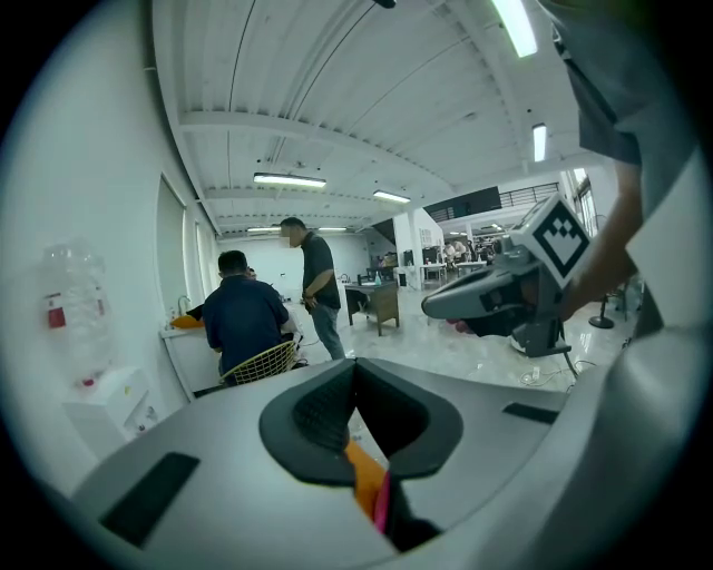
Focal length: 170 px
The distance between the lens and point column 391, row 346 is 7 feet.
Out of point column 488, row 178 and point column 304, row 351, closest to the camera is point column 304, row 351.
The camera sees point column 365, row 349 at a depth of 7 feet.
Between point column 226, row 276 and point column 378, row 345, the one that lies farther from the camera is point column 378, row 345.
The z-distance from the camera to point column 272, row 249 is 17 feet.
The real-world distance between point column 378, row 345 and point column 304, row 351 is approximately 3 feet.
